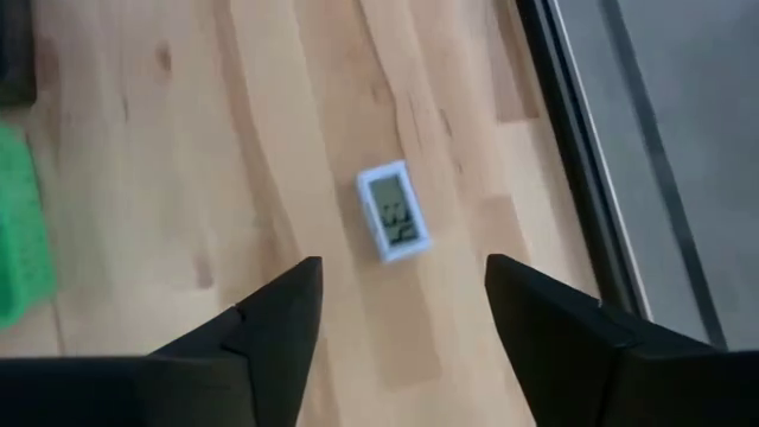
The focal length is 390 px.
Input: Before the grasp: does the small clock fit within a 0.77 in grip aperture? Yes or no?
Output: no
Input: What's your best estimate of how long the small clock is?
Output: 2.5 in
